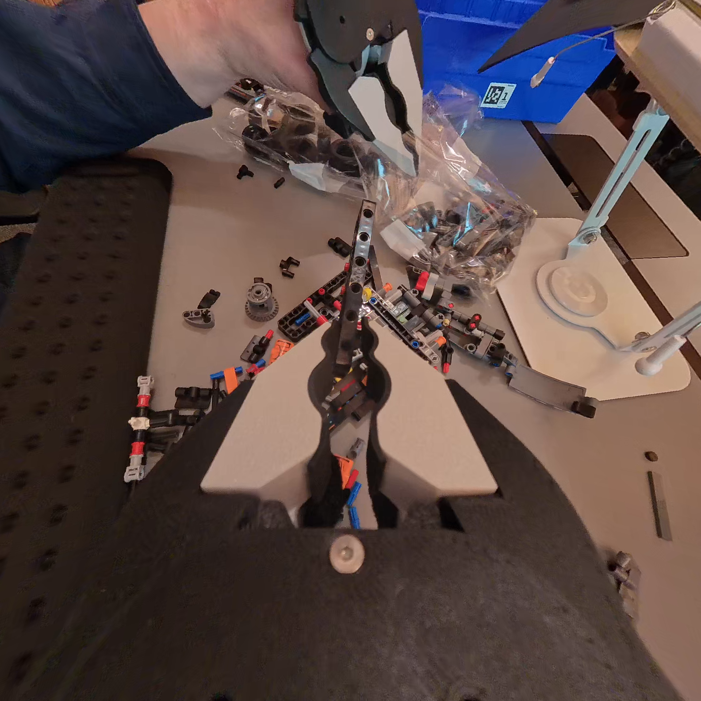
[INFO] line length the surface at 36,163 to the surface at 481,422 (millimeters): 422
[INFO] sensor-to-surface at 481,422 distance (millimeters): 80
[INFO] camera range to the surface at 693,685 (millimeters): 184
[INFO] the surface at 661,579 minus the surface at 18,628 depth (millimeters): 62
[INFO] range to the surface at 36,163 (millimeters): 271
